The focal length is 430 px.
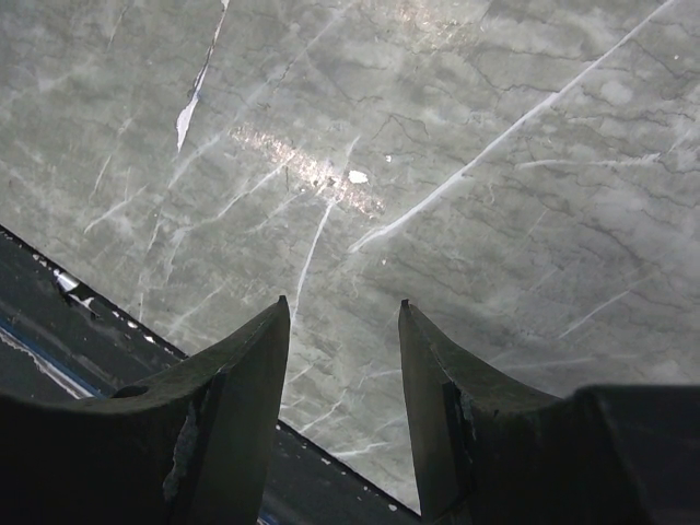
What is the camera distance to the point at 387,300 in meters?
0.192

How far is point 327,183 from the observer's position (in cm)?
18.6

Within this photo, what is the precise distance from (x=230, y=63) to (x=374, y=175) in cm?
8.0

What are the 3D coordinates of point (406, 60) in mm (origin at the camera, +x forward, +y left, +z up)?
(164, -18, 77)

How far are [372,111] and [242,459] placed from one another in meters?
0.135

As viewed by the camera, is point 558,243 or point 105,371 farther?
point 105,371

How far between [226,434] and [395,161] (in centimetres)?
12.5

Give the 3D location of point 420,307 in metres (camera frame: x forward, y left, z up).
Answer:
(0.188, -0.027, -0.021)

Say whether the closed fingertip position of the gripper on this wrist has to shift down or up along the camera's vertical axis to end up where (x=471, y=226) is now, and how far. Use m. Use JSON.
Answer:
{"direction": "up", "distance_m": 0.032}

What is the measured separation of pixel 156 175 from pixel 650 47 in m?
0.211

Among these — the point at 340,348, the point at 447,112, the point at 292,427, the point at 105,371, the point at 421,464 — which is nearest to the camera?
the point at 421,464

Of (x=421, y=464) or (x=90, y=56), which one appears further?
(x=90, y=56)

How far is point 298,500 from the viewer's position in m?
0.237

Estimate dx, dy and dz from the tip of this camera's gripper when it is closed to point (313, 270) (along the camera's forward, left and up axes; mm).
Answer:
(50, 15, 14)

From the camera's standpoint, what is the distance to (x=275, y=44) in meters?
0.178

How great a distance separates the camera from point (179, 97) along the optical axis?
0.646 feet

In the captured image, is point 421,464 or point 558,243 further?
point 558,243

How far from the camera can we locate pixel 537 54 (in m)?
0.151

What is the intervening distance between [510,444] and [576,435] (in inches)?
0.56

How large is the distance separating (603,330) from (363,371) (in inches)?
4.09

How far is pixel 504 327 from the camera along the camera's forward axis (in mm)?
180

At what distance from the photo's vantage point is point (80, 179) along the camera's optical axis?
0.745 ft

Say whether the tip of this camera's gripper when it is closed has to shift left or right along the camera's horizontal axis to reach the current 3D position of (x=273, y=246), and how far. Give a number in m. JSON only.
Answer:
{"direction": "left", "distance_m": 0.034}

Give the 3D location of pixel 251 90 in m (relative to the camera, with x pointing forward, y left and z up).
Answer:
(0.186, 0.047, 0.074)

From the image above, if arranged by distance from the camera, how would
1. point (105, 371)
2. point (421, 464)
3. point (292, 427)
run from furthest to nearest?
point (105, 371) → point (292, 427) → point (421, 464)

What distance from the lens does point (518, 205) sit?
16.6 centimetres

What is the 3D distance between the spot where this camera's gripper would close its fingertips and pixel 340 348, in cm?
6.1
